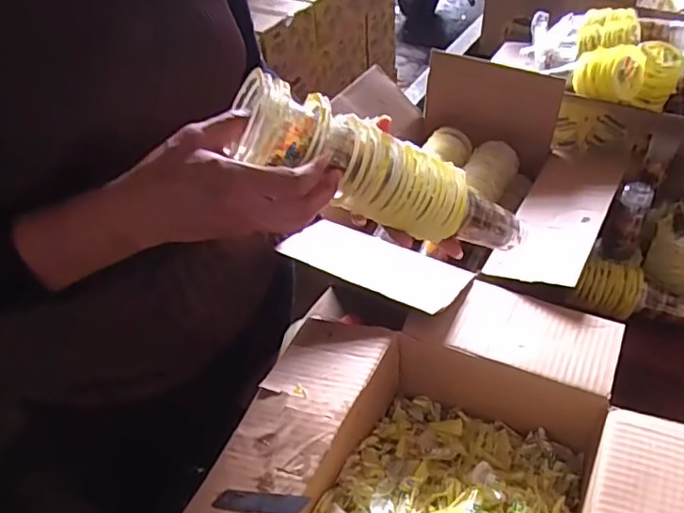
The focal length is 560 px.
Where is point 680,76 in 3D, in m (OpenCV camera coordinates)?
(0.544, -0.287, 0.855)

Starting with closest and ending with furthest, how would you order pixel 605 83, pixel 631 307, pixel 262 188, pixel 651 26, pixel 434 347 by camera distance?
pixel 262 188 < pixel 434 347 < pixel 631 307 < pixel 605 83 < pixel 651 26

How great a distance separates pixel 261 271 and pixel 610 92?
58.7 cm

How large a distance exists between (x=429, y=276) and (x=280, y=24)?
1033mm

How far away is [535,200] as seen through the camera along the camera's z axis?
2.572ft

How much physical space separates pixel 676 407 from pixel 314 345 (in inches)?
19.03

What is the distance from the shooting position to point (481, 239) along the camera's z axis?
1.782ft

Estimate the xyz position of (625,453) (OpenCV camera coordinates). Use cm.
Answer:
(26.1, 18.1, 48.2)

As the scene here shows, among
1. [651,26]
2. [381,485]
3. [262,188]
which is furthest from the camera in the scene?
[651,26]

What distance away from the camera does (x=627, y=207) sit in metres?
0.742

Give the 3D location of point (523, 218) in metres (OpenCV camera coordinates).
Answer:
(0.252, -0.051, 0.751)

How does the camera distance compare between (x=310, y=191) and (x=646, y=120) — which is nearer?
(x=310, y=191)

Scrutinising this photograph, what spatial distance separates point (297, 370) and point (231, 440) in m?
0.098

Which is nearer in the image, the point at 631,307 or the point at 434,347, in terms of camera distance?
the point at 434,347

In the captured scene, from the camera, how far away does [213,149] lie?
1.403 ft

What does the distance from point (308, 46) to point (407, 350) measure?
1.209 meters

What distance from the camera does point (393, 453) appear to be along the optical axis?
61.0cm

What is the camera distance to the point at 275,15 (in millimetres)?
1493

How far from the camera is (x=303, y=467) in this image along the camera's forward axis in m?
0.512

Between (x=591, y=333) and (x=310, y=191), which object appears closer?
(x=310, y=191)

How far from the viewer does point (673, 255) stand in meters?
0.757

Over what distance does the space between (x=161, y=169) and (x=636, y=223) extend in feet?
2.089

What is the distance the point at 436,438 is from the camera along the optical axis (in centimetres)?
62.0
